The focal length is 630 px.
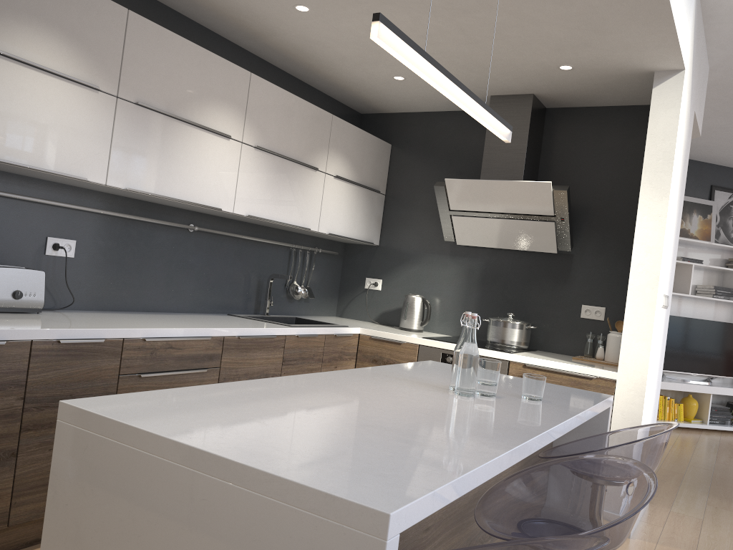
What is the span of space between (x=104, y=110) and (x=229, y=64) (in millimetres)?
842

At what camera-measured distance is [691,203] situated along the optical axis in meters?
7.22

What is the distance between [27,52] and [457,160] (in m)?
2.96

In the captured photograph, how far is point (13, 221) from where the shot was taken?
2818 mm

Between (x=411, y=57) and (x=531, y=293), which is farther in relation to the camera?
(x=531, y=293)

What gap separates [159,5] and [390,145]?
2.08 m

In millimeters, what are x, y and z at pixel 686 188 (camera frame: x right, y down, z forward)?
(3648, -985, 7246)

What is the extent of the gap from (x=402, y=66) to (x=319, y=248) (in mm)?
1534

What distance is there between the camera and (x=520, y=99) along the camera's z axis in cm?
413

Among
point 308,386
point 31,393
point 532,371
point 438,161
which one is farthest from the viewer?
point 438,161

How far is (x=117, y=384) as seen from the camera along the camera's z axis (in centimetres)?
267

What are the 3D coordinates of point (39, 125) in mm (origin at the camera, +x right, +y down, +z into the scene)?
(-1311, -599, 2547)

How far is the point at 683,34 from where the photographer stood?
317 centimetres

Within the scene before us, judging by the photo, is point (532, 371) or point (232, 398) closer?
point (232, 398)

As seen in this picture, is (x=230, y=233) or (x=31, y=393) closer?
(x=31, y=393)

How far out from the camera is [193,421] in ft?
4.27

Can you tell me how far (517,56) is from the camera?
3486 millimetres

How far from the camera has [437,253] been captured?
4.70m

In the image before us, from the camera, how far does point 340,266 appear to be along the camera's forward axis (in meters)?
5.09

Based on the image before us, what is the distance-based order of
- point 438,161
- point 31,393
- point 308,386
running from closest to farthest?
point 308,386, point 31,393, point 438,161

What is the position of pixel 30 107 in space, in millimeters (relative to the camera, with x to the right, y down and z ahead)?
(-1328, -663, 2508)

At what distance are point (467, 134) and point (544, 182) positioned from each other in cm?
93

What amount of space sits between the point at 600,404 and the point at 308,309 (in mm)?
2825
